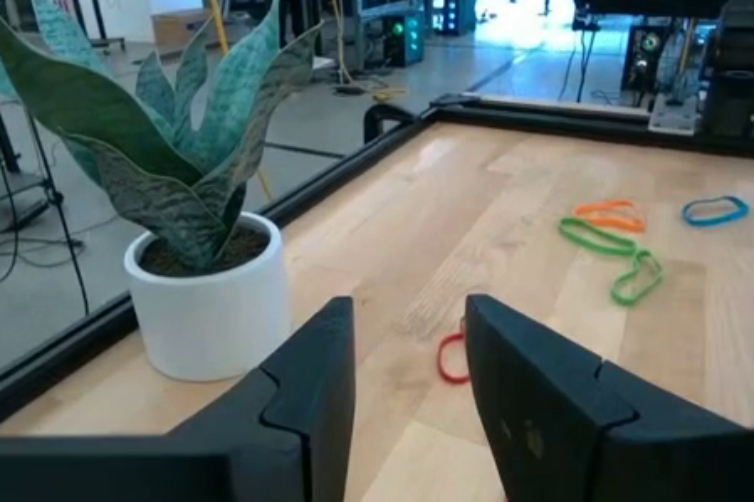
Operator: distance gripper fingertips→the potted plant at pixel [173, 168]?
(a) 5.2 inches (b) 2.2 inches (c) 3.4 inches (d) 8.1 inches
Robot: d
